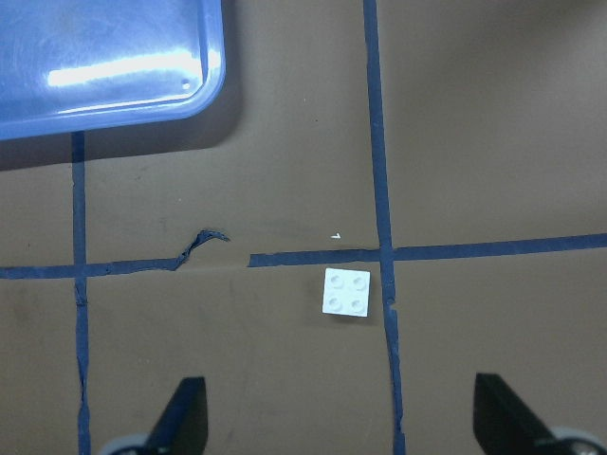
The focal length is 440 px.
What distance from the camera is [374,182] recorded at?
1.088ft

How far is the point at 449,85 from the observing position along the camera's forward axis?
1.092 feet

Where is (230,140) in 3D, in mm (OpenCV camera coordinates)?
(-58, -67, 341)

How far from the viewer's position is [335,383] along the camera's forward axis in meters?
0.323

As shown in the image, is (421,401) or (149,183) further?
(149,183)

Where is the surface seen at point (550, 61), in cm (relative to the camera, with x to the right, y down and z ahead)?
(18.3, -12.5, 32.9)

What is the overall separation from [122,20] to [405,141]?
24.6cm

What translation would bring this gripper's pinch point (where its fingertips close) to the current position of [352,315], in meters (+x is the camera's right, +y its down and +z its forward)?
(0.021, 0.004, 0.149)

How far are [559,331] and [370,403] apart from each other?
14.4 cm

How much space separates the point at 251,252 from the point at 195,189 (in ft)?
0.216

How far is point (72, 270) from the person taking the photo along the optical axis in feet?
1.126

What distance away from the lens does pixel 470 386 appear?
316 millimetres

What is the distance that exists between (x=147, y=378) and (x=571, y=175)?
0.349 m

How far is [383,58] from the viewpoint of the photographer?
338 millimetres

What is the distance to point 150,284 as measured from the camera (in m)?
0.338

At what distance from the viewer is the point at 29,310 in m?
0.343

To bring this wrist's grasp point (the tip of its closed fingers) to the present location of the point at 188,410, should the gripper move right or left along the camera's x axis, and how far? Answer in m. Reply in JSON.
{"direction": "left", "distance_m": 0.045}

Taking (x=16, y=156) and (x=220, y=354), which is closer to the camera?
(x=220, y=354)

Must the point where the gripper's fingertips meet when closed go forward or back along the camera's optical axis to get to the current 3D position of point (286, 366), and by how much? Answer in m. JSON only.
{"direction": "forward", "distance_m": 0.166}

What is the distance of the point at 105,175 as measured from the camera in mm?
346

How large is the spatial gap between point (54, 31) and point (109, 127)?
0.096 m

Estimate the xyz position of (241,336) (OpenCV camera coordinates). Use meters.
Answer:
(-0.048, 0.082, 0.330)

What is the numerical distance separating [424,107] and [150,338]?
0.272 meters

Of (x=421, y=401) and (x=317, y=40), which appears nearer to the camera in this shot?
(x=421, y=401)

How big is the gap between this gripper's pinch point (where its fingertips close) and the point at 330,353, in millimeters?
168
